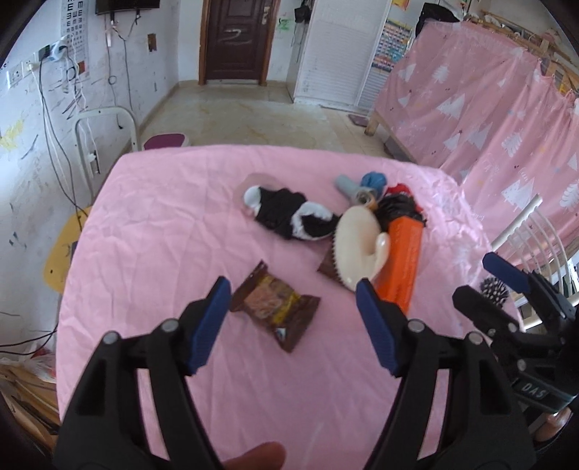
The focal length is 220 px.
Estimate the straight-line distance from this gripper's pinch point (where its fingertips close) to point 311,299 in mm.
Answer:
44

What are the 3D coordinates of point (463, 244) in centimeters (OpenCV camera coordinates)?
(24.5, 2.3, 25.0)

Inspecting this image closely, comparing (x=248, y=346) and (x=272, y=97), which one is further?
(x=272, y=97)

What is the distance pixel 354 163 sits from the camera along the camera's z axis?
0.991 feet

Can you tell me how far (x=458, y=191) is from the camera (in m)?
0.33

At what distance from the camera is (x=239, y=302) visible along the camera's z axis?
0.506ft

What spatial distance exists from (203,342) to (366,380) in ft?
0.45

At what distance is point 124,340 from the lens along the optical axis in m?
0.06

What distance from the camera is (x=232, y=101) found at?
2.04 meters

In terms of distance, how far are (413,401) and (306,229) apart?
155 millimetres

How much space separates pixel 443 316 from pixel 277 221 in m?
0.20

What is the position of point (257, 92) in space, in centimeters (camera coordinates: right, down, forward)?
(-42.6, -163.6, 229.1)

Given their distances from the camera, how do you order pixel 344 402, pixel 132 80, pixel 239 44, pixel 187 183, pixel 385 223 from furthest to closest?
1. pixel 239 44
2. pixel 132 80
3. pixel 187 183
4. pixel 385 223
5. pixel 344 402

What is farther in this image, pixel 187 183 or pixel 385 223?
pixel 187 183

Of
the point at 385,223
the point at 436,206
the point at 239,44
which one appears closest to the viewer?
the point at 385,223

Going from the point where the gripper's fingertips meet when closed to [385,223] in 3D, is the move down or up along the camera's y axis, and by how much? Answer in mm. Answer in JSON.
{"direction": "up", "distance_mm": 39}

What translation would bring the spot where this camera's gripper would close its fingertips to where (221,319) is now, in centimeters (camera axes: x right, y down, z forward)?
(-3.3, 0.8, -3.7)

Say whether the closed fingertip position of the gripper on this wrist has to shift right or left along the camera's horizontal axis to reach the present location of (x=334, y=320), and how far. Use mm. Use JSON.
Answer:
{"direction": "right", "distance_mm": 34}

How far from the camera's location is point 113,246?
164 mm

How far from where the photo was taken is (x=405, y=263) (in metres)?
0.16

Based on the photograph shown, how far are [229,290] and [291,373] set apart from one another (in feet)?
0.27

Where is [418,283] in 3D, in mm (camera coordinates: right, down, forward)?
(130, 58, 200)

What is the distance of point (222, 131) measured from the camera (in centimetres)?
165.0

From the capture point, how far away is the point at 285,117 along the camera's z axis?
6.453 ft

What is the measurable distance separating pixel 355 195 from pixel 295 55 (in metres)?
2.65

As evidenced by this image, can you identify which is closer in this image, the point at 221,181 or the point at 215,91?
the point at 221,181

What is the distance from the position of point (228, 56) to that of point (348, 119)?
1.71 metres
